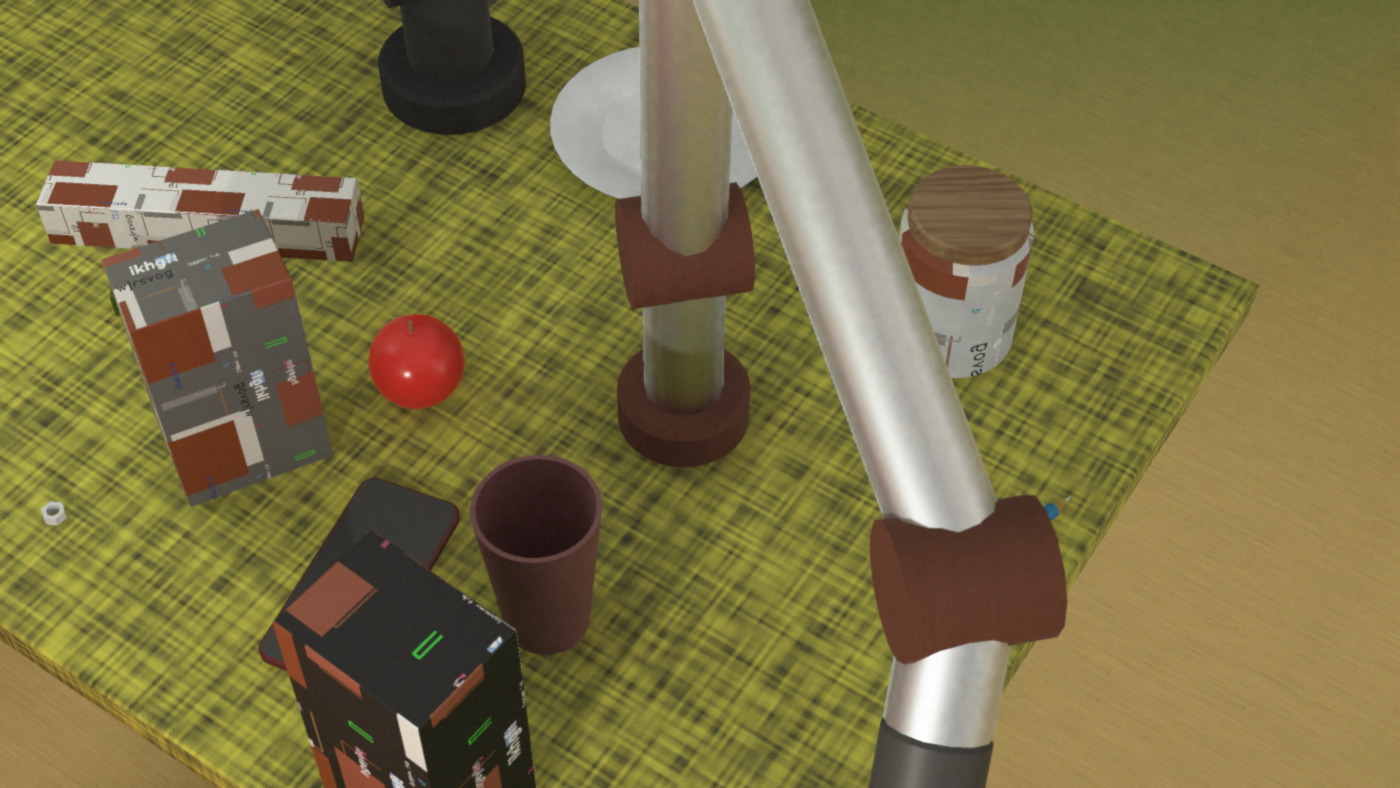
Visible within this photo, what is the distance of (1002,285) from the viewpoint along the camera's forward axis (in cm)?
119.4

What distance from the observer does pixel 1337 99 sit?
7.694ft

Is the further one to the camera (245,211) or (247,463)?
(245,211)

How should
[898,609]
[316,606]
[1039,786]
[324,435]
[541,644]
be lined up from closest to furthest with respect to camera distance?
[898,609], [316,606], [541,644], [324,435], [1039,786]

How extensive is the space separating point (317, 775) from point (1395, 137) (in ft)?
5.587

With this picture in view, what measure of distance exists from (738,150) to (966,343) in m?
0.258

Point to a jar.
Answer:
[969,261]

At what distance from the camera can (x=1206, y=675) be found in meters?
1.831

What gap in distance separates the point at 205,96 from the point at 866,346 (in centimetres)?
77.0

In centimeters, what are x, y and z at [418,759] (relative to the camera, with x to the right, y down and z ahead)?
(-13.7, 17.8, 92.5)

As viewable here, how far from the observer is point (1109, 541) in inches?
75.92

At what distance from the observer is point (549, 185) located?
1374mm

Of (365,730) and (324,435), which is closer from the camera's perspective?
(365,730)

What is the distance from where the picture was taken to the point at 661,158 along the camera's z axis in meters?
1.025

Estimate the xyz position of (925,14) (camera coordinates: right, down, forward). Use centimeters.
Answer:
(28.9, -48.6, 244.0)

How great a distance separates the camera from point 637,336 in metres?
1.285

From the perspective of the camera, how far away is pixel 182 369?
110.2 centimetres

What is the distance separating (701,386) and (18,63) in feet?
2.091
